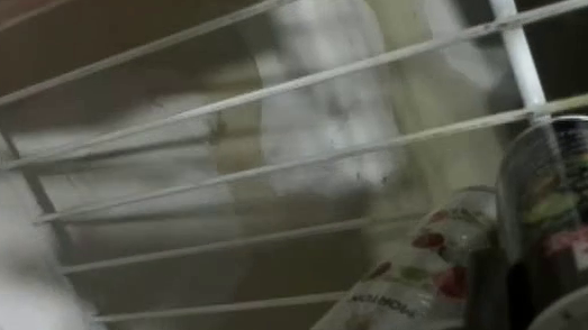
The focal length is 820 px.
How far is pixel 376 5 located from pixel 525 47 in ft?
1.384

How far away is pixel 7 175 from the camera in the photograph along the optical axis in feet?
1.328

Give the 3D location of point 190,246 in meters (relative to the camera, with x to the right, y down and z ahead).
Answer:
(-0.054, 0.045, 0.470)

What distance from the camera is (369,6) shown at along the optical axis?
627 mm

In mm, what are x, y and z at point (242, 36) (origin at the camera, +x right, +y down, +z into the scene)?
(-30, -79, 529)

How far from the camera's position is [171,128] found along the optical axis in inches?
18.71

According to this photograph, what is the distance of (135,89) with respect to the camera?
0.463m

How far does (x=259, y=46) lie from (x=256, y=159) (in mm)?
74

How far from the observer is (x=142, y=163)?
457mm

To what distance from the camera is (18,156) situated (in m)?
0.410

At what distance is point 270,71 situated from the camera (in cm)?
54.4

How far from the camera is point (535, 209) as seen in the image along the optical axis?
169 mm

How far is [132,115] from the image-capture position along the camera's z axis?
1.503ft

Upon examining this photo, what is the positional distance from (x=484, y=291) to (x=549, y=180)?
1.82 inches

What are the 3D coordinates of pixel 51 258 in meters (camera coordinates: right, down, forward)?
(-0.111, 0.045, 0.415)
